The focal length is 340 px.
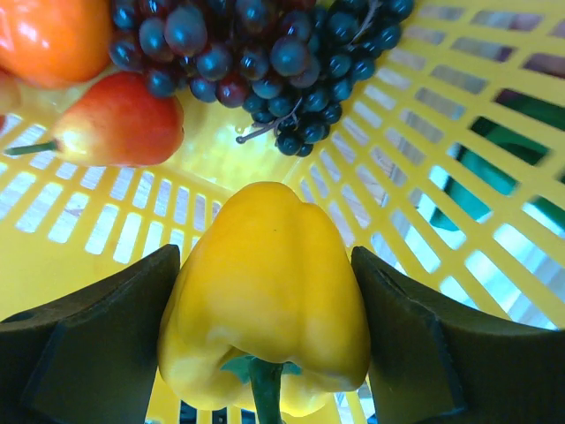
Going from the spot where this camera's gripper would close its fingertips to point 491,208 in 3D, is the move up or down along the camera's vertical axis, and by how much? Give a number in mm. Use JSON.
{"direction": "up", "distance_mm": 20}

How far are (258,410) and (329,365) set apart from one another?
2.7cm

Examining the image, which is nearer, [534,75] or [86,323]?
[86,323]

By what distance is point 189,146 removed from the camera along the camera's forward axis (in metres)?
0.263

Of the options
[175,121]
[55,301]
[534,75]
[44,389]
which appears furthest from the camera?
[175,121]

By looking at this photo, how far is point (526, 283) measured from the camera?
0.387ft

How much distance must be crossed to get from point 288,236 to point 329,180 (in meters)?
0.137

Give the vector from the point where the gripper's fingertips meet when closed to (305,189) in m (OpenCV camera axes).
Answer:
(0.026, -0.035, 0.118)

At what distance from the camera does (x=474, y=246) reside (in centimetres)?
13.9

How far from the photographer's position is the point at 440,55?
190mm

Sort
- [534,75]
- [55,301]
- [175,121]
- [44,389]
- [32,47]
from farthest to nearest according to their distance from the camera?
[175,121] > [32,47] > [534,75] > [55,301] > [44,389]

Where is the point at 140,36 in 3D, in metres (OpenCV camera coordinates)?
(-0.071, -0.088, 0.174)

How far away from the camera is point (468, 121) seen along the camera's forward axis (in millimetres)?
161

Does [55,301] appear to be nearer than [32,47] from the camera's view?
Yes

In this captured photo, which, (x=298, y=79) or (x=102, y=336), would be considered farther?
(x=298, y=79)

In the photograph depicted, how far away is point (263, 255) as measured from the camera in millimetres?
104

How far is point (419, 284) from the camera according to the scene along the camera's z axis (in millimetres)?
100

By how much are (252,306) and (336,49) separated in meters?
0.178

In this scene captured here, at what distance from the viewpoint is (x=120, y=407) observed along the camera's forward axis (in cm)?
9.2

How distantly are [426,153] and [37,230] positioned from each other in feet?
0.668

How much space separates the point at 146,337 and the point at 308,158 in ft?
0.644

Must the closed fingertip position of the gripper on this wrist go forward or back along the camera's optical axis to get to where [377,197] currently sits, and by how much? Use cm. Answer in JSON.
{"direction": "forward", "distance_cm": 4.9}

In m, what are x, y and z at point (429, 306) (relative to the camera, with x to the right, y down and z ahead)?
(0.036, 0.023, 0.083)

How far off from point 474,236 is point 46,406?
148 millimetres

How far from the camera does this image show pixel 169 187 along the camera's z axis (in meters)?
0.256

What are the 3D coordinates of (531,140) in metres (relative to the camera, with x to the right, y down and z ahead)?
(0.101, -0.028, 0.136)

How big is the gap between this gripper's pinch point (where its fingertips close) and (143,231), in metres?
0.100
